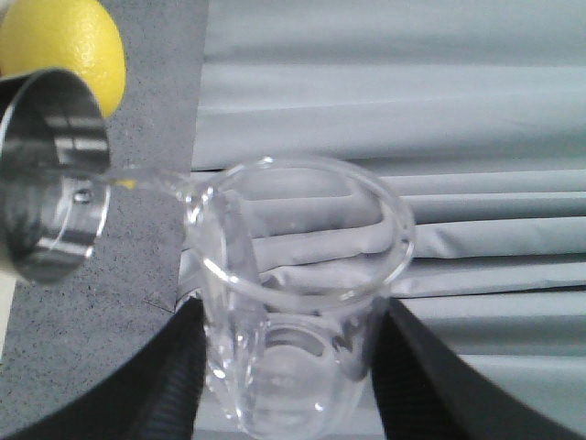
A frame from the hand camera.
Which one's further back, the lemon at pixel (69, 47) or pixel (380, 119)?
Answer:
pixel (380, 119)
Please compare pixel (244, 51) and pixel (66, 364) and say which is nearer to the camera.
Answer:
pixel (66, 364)
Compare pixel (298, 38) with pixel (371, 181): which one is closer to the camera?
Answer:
pixel (371, 181)
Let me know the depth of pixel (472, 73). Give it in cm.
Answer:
72.5 centimetres
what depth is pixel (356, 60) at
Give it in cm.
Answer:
73.4 centimetres
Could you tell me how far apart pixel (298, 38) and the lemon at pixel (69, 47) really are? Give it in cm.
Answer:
53.8 centimetres
